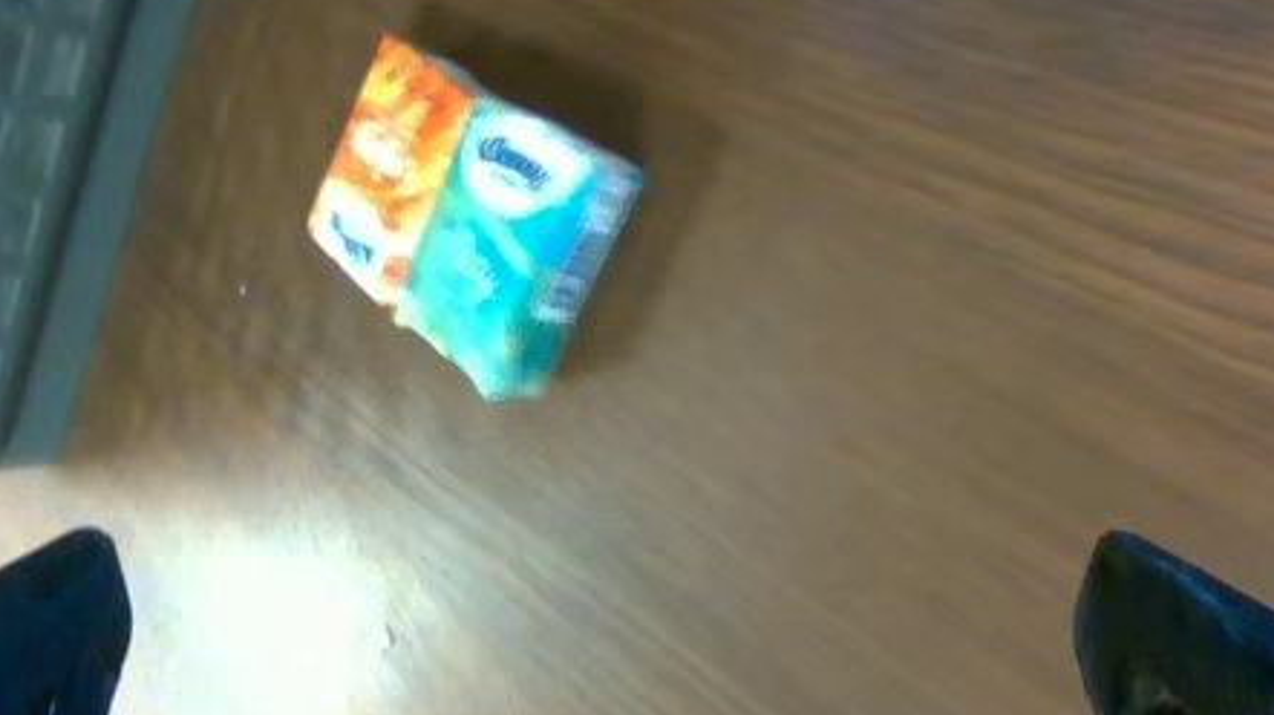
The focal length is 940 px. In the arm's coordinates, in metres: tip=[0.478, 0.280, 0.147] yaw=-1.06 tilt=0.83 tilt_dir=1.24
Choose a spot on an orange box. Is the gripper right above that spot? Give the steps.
Orange box: at (407, 119)
Spot straight below the gripper: (973, 478)
Offset right in the picture ≈ -0.159 m
Offset up in the picture ≈ 0.104 m
Picture right, in the arm's axes = (cos(yaw), sin(yaw)) = (cos(-1.06), sin(-1.06)) = (0.489, -0.872)
Picture up, in the arm's axes = (-sin(yaw), cos(yaw)) = (0.872, 0.489)
Move = offset right × picture right + offset up × picture up = -0.159 × (0.489, -0.872) + 0.104 × (0.872, 0.489) = (0.013, 0.190) m
Goal = tip + move = (0.478, 0.280) + (0.013, 0.190) = (0.491, 0.470) m
Length of the move = √(0.013² + 0.190²) = 0.190 m
Lined up (within 0.02 m)? 0.190 ≥ 0.02, so no
